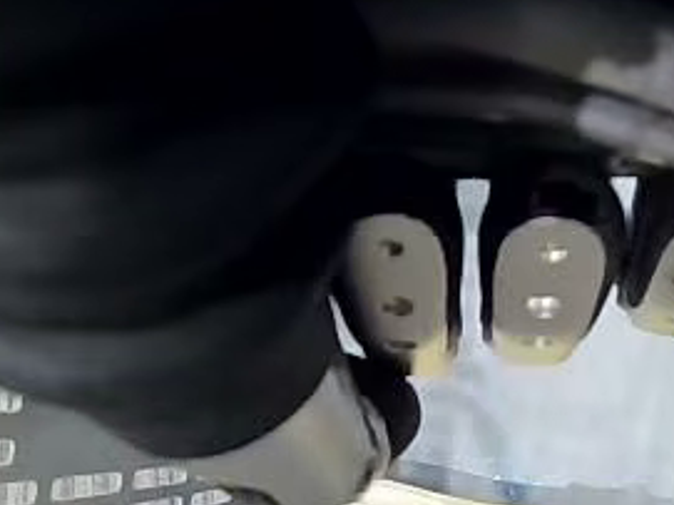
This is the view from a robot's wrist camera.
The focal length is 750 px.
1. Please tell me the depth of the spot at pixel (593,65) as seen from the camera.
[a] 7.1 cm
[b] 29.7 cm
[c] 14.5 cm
a
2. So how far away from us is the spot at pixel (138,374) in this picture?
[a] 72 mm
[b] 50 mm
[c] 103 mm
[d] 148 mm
a
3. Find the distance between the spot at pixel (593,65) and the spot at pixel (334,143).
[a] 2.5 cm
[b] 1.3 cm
a
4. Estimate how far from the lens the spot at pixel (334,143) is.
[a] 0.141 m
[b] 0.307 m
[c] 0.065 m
c
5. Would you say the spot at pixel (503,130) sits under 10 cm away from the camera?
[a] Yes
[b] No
a
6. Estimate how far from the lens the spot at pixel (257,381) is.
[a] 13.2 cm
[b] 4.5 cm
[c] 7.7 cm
c
